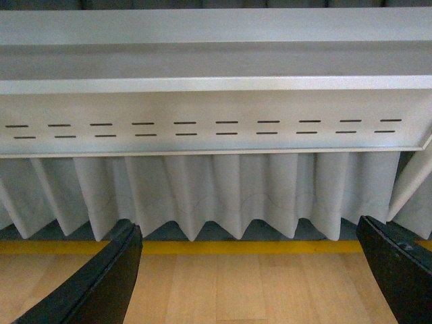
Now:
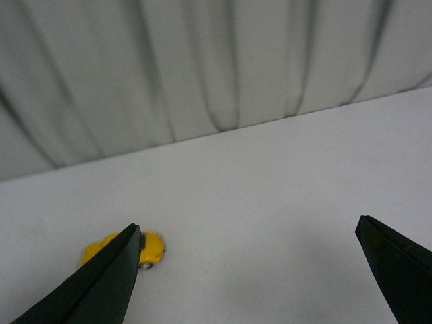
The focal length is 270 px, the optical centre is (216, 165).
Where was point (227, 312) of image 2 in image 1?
out of view
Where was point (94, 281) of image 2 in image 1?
on the gripper
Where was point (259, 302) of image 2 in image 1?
out of view
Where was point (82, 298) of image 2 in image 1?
on the gripper
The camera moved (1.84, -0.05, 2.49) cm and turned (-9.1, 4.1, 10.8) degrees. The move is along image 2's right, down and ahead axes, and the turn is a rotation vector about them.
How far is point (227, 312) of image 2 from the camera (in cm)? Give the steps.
Match in image 1: out of view, so can't triangulate
Estimated depth ≈ 29.6 cm
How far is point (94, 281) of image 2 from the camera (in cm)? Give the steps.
Match in image 1: it moves with the camera, so can't triangulate
Estimated depth ≈ 7.4 cm
